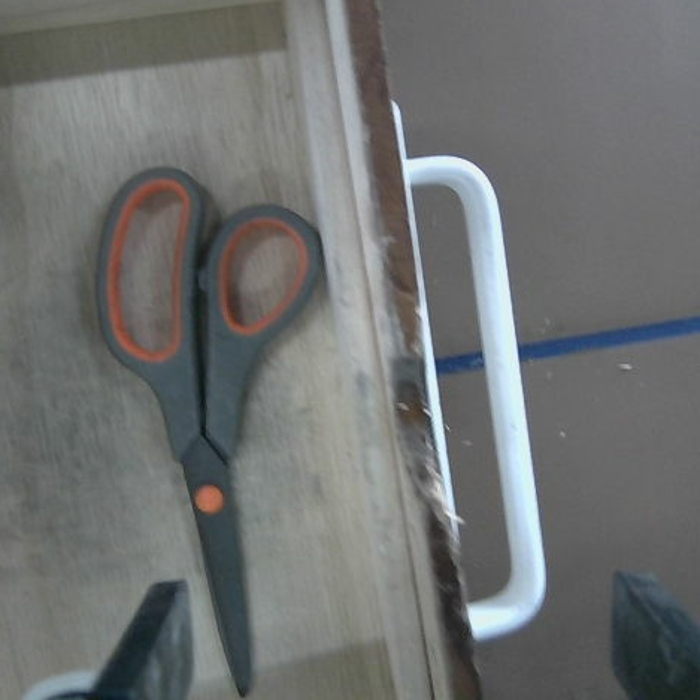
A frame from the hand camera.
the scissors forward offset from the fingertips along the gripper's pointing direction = 90 millimetres.
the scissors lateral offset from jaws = Left 65 millimetres.
